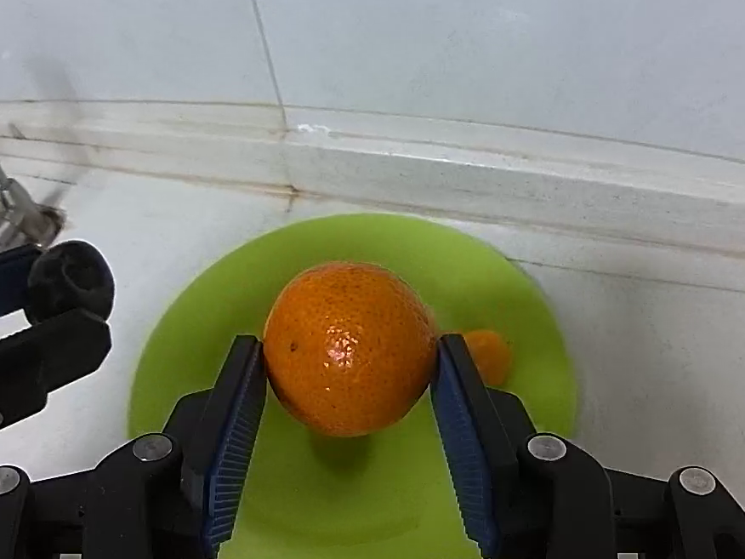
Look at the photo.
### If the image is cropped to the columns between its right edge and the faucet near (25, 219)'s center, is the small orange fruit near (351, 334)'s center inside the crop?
Yes.

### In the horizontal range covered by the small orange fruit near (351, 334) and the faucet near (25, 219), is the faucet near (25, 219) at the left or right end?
Left.

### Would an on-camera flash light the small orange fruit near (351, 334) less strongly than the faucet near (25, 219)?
No.

